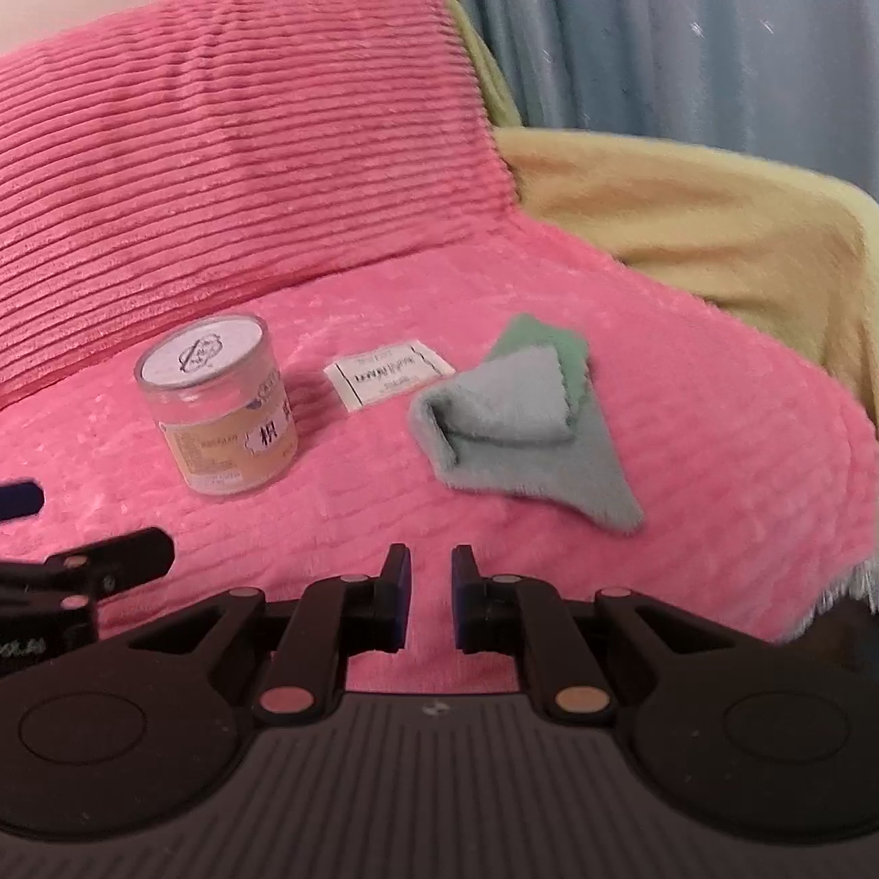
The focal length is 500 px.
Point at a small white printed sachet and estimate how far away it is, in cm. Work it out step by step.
Pixel: (387, 374)
Opposite edges: (335, 390), (435, 351)
Size in pixels = √((435 − 335)² + (390 − 351)²) = 107 px
Physical size ≈ 8.0 cm
Distance from the camera = focal length × physical size / size in pixels = 500 × 8.0 / 107 = 37.4 cm
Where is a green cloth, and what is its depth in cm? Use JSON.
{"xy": [550, 337], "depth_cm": 31.0}
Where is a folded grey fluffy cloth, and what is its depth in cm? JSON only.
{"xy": [517, 440], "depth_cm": 24.2}
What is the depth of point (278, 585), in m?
0.22
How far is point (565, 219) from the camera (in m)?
0.57
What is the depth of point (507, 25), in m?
0.57
